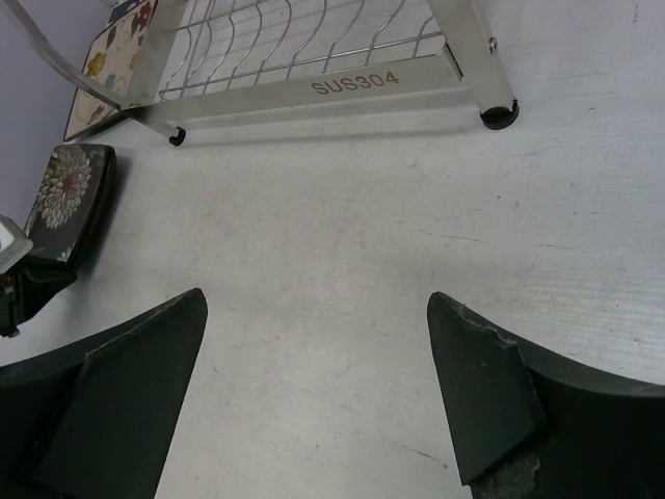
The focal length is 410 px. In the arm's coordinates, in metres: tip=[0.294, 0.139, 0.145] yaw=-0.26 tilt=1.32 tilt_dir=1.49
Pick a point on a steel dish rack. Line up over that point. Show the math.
Steel dish rack: pixel (218, 56)
Spot straight below the gripper: (442, 347)
Gap right in the picture ≈ -0.236 m
Gap up in the picture ≈ 0.362 m
Picture right, in the arm's axes = (cos(yaw), sin(yaw)) = (cos(-0.26), sin(-0.26)) = (0.966, -0.257)
Picture up, in the arm's axes = (-sin(yaw), cos(yaw)) = (0.257, 0.966)
Move = gap right × picture right + gap up × picture up = -0.236 × (0.966, -0.257) + 0.362 × (0.257, 0.966) = (-0.135, 0.410) m
New position = tip + move = (0.294, 0.139) + (-0.135, 0.410) = (0.159, 0.549) m
Length of the move = √((-0.135)² + 0.410²) = 0.432 m
Already lined up (within 0.02 m)? 0.432 ≥ 0.02, so no
